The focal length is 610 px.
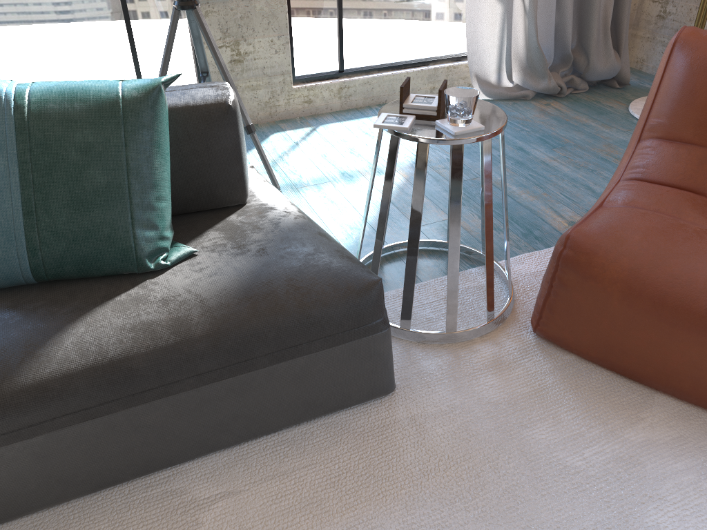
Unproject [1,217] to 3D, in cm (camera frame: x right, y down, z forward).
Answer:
(-78, -10, 135)

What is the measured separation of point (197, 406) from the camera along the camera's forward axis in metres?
1.40

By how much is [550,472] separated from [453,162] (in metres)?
0.80

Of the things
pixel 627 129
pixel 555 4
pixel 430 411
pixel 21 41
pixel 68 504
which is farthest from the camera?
pixel 555 4

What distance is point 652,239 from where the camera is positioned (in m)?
1.62

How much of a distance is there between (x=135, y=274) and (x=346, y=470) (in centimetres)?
68

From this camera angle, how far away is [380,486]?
4.62 ft

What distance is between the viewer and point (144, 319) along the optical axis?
1341 millimetres

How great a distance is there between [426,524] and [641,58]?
12.4ft

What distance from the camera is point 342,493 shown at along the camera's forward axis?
139cm

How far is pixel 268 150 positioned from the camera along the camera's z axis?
3.06m

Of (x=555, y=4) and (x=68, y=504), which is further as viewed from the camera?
(x=555, y=4)

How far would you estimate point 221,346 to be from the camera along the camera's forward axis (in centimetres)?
136

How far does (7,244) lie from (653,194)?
5.65ft

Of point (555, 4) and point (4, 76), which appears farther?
point (555, 4)

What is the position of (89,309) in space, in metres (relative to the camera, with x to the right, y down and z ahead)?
(-0.58, 0.10, 1.35)

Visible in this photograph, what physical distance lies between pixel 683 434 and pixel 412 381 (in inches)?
26.9

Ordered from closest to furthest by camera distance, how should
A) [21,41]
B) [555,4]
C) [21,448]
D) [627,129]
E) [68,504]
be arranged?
[21,448], [68,504], [21,41], [627,129], [555,4]

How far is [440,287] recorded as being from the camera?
2056 mm

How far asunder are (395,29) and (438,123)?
2079 mm

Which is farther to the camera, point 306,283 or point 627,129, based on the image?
point 627,129

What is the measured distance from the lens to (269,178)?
2.60 m

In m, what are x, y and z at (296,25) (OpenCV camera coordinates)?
(-0.30, -1.27, 3.24)
